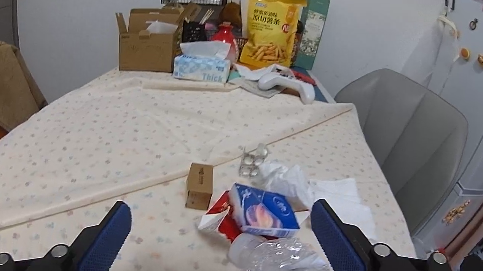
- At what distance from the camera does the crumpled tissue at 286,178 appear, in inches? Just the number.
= 10.1
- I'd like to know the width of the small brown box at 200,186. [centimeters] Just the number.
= 2.9
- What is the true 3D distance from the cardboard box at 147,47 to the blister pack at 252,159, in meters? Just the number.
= 0.466
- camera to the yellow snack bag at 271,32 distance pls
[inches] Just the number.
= 29.6
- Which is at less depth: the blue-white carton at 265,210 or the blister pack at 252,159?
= blue-white carton
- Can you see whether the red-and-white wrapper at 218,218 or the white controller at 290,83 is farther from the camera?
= white controller
